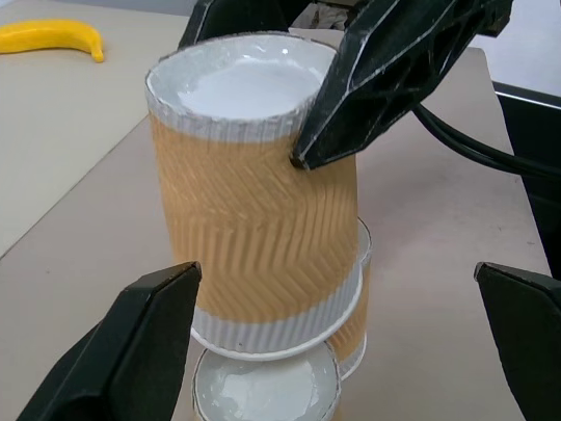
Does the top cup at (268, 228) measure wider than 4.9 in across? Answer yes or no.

no

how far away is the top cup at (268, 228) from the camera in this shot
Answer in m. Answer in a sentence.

The top cup at (268, 228) lies at roughly 0.107 m from the camera.

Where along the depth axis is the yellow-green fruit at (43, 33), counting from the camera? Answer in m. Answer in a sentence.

The yellow-green fruit at (43, 33) appears at a camera distance of 0.532 m.

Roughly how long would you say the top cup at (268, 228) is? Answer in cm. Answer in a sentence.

Lengthwise, the top cup at (268, 228) comes in at around 9.8 cm.

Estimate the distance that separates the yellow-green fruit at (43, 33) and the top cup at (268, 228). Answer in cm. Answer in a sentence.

The real-world distance between the yellow-green fruit at (43, 33) and the top cup at (268, 228) is approximately 61.3 cm.

